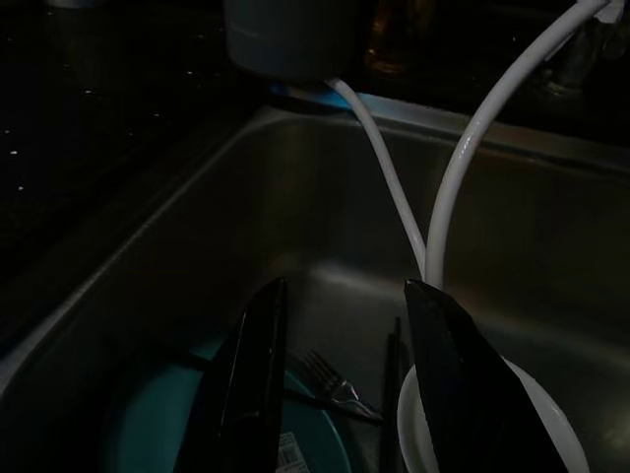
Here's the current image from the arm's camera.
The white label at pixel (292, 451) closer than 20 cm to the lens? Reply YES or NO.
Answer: NO.
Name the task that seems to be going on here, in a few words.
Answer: clearing or washing dishes in a sink
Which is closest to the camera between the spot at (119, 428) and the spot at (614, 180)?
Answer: The spot at (119, 428).
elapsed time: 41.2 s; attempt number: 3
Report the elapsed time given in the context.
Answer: The elapsed time is 41.2 s.
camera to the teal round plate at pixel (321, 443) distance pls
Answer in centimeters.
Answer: 29.2 cm.
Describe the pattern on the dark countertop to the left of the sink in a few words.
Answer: black with small light specks
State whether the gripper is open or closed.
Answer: The gripper is open, with a gap between its two dark fingers.
